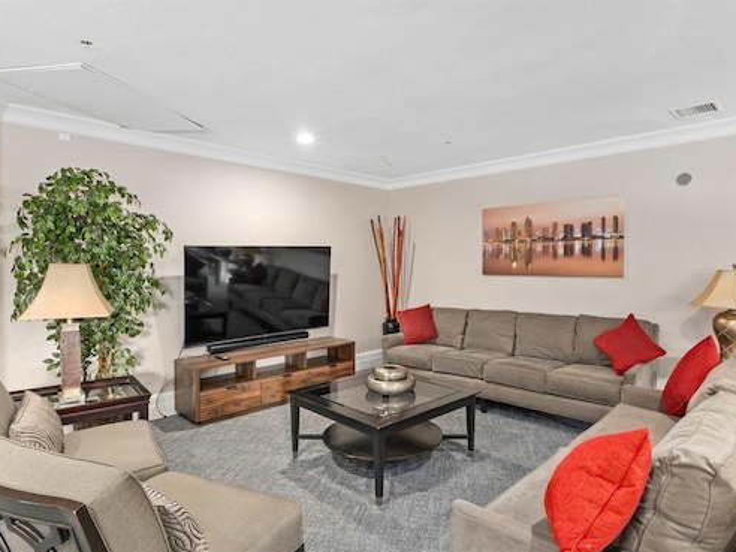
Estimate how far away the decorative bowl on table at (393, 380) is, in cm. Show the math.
Opposite edges: (365, 381), (416, 381)
Real span ≈ 34.7 cm
Span in the image = 416 - 365 = 51 px
Focal length ≈ 470 px
Distance from the camera = focal length * real span / span in the image = 470 * 34.7 / 51 = 319.8 cm
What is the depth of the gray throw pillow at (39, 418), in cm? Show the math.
Opposite edges: (10, 424), (64, 447)
Real span ≈ 23.8 cm
Span in the image = sqrt((64 - 10)^2 + (447 - 424)^2) = 59 px
Distance from the camera = focal length * real span / span in the image = 470 * 23.8 / 59 = 189.6 cm
